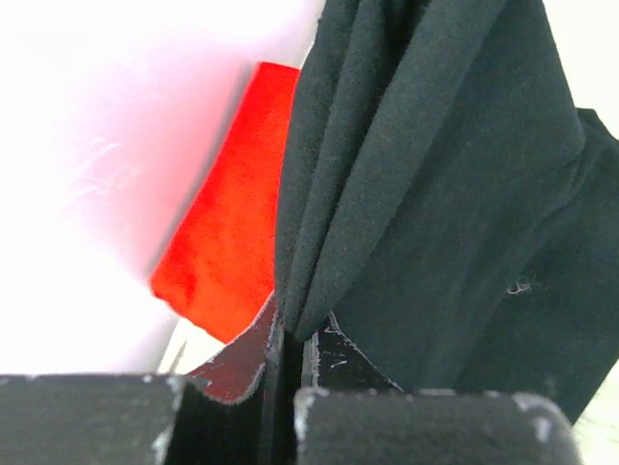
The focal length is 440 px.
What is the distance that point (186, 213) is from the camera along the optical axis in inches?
14.15

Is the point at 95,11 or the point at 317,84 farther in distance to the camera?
the point at 95,11

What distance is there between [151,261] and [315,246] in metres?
0.291

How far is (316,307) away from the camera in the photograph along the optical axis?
0.353 ft

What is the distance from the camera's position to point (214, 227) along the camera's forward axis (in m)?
0.346

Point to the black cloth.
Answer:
(447,167)

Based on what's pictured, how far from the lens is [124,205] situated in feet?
1.037

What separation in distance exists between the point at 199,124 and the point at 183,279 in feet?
0.395

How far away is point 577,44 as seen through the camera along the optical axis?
27.5cm

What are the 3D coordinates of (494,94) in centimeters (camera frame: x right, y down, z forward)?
(7.1, -5.3, 16.9)

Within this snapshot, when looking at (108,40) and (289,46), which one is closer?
(108,40)

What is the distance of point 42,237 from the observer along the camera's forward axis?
0.900 feet

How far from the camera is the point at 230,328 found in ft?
1.088

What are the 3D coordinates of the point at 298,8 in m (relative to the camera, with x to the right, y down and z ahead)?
(-0.009, -0.179, 0.359)

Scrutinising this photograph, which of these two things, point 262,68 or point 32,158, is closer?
point 32,158

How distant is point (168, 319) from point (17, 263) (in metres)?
0.150

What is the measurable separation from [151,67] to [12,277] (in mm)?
155

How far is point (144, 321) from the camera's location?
0.387 m
